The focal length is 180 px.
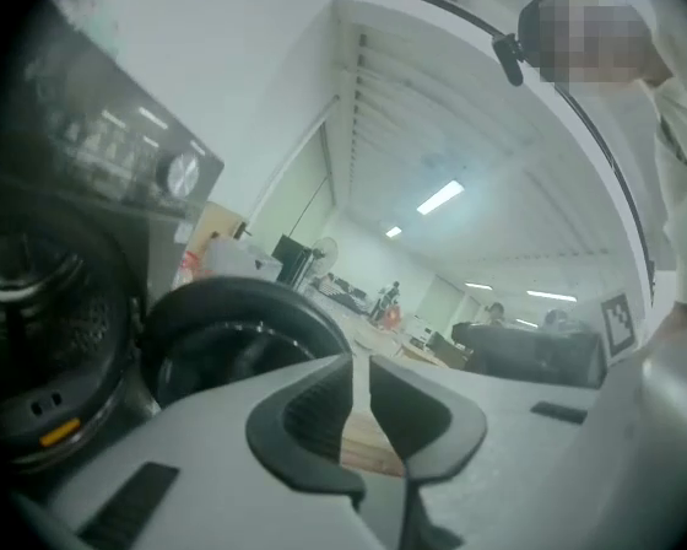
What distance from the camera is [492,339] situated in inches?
5.06

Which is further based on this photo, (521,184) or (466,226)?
(466,226)

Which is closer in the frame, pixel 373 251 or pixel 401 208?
pixel 401 208

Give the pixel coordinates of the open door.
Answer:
(233, 338)

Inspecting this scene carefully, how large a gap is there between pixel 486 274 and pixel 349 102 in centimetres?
529.0

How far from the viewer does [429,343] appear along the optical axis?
18.986 feet

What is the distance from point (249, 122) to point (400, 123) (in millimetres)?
1781

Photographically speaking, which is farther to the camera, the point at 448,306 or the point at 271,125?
the point at 448,306

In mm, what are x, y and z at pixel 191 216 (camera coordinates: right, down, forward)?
(-304, -112, 308)

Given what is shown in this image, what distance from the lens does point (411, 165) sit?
2.491 m

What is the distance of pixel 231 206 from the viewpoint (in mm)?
1474

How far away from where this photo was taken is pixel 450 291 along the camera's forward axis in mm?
5783

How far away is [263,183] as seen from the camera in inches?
67.07

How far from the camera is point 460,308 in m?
5.808

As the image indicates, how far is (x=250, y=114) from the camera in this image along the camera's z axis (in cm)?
99.4

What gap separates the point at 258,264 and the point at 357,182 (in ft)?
11.810

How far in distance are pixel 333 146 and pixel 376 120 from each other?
0.934 m

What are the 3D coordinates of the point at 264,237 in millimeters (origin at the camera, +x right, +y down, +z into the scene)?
(-1248, -579, 2786)
